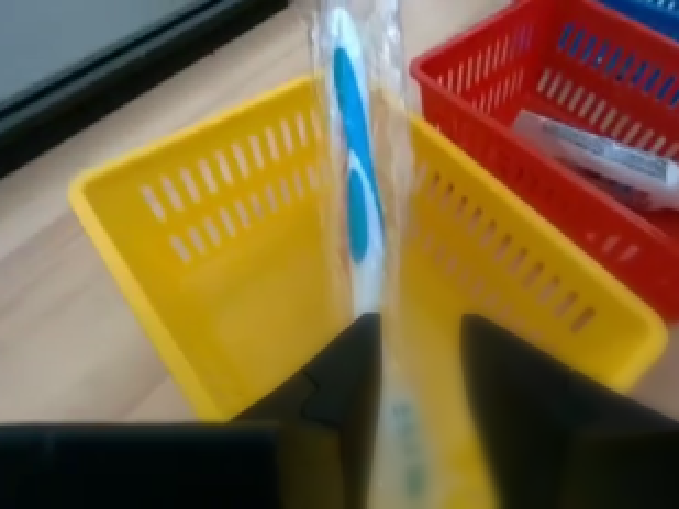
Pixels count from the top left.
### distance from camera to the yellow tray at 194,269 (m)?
Around 0.188 m.

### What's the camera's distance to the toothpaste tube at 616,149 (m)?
Around 0.198 m.

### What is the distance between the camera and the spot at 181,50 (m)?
Around 0.265 m.

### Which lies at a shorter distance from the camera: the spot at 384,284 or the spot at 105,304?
The spot at 384,284.

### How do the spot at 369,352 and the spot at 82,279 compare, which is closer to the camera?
The spot at 369,352.

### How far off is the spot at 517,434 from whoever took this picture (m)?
Around 0.070 m.

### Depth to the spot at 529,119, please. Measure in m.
Around 0.196 m.

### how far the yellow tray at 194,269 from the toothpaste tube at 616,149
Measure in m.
Around 0.192 m.

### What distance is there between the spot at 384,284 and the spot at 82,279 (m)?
Around 0.132 m.

